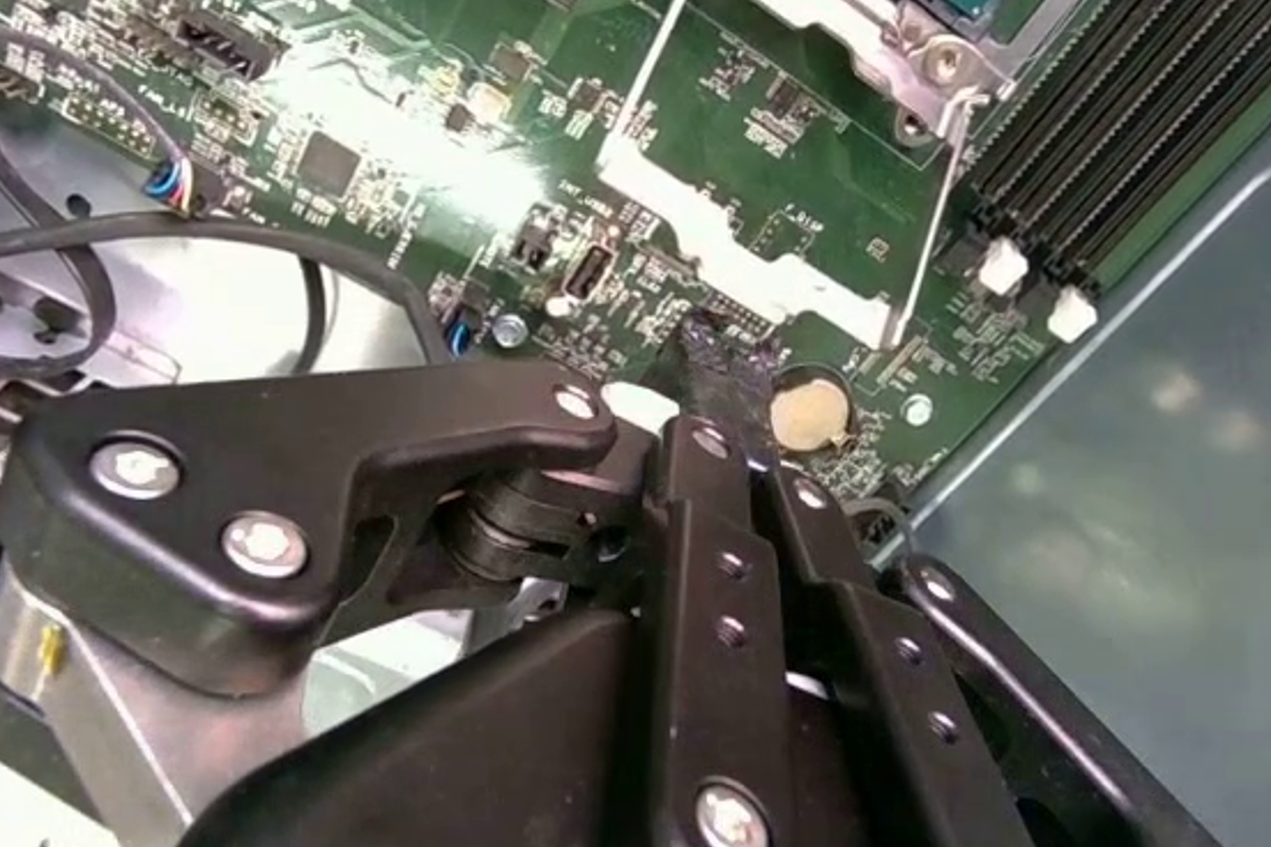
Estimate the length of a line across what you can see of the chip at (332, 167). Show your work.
True size ≈ 1.2 cm
Edges: (302, 153), (354, 178)
Apparent size = √((354 - 302)² + (178 - 153)²) = 58 px
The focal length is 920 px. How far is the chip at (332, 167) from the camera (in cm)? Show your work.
Distance = focal length · true size / apparent size = 920 · 1.2 / 58 = 19.0 cm
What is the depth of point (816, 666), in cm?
10.0
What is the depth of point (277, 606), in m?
0.066
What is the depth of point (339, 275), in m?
0.222
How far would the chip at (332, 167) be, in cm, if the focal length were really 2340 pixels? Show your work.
Distance = focal length · true size / apparent size = 2340 · 1.2 / 58 = 48.4 cm
